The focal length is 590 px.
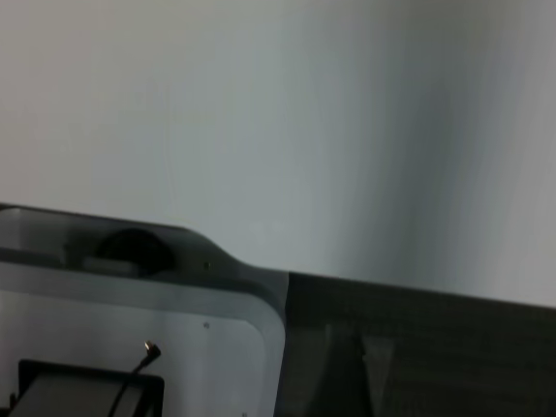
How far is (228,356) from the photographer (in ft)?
2.42

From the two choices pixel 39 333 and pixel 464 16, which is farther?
pixel 39 333

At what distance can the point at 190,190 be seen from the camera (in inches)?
16.58

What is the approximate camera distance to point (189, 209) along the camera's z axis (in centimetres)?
42.7

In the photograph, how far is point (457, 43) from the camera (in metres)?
0.38

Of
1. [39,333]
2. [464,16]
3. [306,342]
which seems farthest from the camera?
[306,342]

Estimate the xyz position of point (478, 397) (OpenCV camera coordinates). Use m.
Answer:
(0.418, 0.393, 1.244)

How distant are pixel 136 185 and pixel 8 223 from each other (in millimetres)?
511

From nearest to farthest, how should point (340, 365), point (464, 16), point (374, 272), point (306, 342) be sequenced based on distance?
point (340, 365) → point (464, 16) → point (374, 272) → point (306, 342)

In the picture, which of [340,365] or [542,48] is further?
[542,48]

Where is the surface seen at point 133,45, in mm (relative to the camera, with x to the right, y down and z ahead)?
(-95, -107, 388)

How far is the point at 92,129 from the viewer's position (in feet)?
1.34

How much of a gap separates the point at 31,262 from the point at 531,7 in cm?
61.5

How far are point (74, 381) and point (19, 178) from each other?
0.39 metres

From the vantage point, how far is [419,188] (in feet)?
1.35

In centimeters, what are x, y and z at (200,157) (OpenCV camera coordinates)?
(-5.4, -3.6, 41.2)

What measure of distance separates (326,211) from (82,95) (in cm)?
18.6

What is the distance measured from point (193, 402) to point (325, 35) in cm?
54.6

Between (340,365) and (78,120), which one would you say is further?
(78,120)

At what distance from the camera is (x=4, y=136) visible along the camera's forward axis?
414 mm

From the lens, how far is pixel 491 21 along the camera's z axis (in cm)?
37.2

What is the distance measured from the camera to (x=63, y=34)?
0.39m
